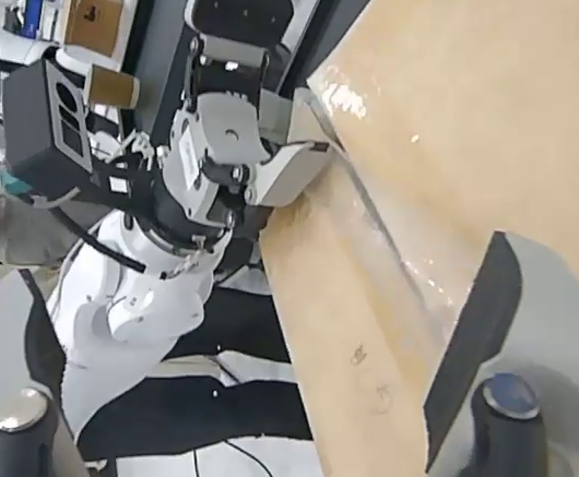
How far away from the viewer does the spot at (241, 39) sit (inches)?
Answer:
~11.7 inches
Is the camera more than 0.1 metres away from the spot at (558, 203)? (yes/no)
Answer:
yes
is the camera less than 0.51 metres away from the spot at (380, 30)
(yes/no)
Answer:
yes
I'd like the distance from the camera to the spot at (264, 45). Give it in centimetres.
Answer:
~30.3 centimetres
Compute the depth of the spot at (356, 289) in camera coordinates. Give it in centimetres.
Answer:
~24.7 centimetres
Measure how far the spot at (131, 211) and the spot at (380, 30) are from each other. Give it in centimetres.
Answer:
~17.9 centimetres
